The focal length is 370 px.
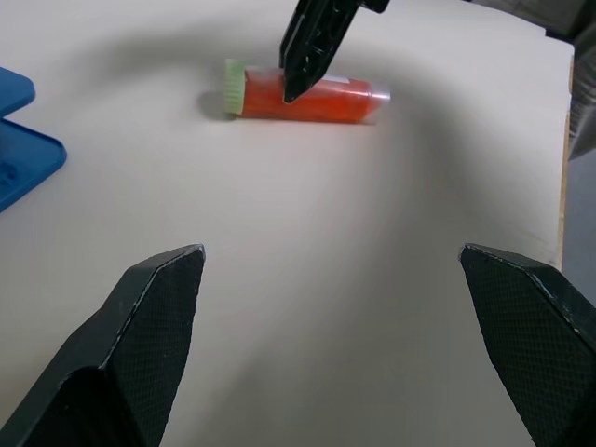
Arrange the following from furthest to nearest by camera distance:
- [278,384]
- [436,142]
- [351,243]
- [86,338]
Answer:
[436,142] → [351,243] → [278,384] → [86,338]

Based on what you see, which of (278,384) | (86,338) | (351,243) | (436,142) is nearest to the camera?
(86,338)

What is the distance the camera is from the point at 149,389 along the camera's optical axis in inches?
2.60

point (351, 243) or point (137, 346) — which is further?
point (351, 243)

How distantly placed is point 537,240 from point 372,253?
0.110 m

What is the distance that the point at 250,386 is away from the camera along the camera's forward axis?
0.132 m

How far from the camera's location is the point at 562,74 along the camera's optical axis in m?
0.411

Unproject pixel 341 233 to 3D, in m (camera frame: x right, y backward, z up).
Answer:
(0.023, -0.200, -0.005)

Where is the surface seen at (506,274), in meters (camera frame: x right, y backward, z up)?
(0.045, -0.080, -0.011)

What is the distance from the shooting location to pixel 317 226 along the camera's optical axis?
201 mm

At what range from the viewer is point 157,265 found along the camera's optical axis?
0.075 meters

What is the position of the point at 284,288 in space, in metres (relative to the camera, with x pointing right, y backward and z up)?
(-0.007, -0.170, -0.029)

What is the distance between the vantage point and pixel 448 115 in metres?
0.304

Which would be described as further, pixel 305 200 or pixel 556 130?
pixel 556 130

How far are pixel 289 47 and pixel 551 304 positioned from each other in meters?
0.213

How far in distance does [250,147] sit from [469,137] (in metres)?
0.174

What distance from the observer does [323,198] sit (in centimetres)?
21.6

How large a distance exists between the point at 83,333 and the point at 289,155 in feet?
0.627

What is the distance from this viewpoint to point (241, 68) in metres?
0.244

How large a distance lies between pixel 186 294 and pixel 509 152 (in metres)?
0.281

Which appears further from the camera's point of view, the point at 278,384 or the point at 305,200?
the point at 305,200

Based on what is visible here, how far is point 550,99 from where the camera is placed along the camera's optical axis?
36.2 centimetres
